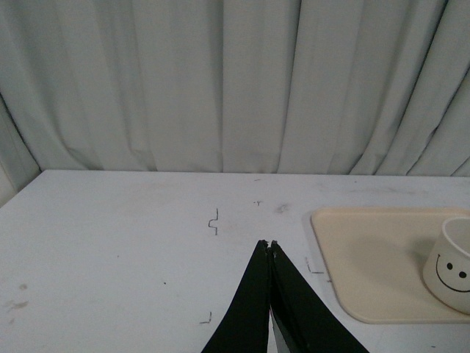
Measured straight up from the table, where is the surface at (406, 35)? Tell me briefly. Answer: Relative to the table, the height of the surface at (406, 35) is 11.4 inches.
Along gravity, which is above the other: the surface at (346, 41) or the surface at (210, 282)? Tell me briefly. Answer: Of the surface at (346, 41) and the surface at (210, 282), the surface at (346, 41) is higher.
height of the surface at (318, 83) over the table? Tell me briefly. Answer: Relative to the table, the height of the surface at (318, 83) is 8.3 inches.
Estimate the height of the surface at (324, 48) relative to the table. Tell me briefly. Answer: Measured up from the table, the surface at (324, 48) is at 10.6 inches.
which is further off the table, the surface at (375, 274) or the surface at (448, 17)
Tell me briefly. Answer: Of the surface at (375, 274) and the surface at (448, 17), the surface at (448, 17) is higher.
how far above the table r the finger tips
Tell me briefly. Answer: The tool tip's height over the table is 10.1 inches.
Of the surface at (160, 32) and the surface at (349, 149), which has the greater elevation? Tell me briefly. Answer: Of the surface at (160, 32) and the surface at (349, 149), the surface at (160, 32) is higher.
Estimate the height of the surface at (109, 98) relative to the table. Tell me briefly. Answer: Measured up from the table, the surface at (109, 98) is at 7.0 inches.
